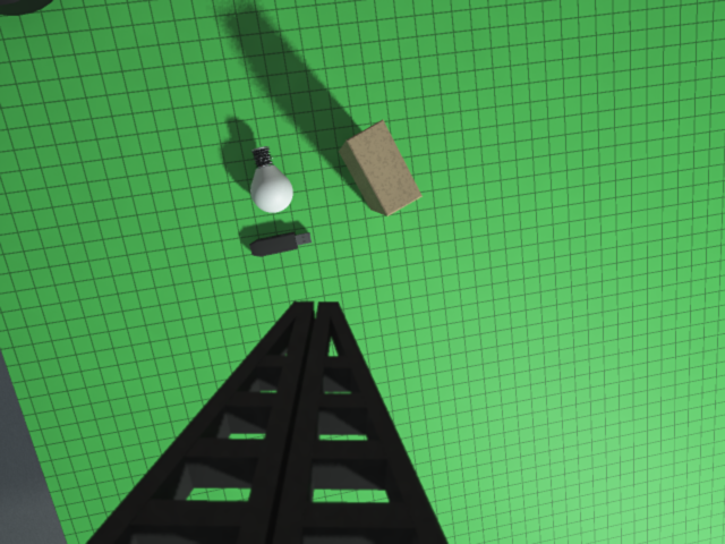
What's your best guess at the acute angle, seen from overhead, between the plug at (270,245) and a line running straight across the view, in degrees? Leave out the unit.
11
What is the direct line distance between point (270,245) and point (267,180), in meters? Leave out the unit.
0.052
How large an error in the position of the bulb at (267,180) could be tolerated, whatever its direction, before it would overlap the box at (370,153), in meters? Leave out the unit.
0.044
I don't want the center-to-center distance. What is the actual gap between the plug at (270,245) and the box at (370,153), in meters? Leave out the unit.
0.051
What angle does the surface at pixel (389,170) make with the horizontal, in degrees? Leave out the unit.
0
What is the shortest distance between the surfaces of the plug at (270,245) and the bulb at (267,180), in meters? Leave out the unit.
0.019
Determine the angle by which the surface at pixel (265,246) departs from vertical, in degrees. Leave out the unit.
89
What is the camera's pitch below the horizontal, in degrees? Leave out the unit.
77
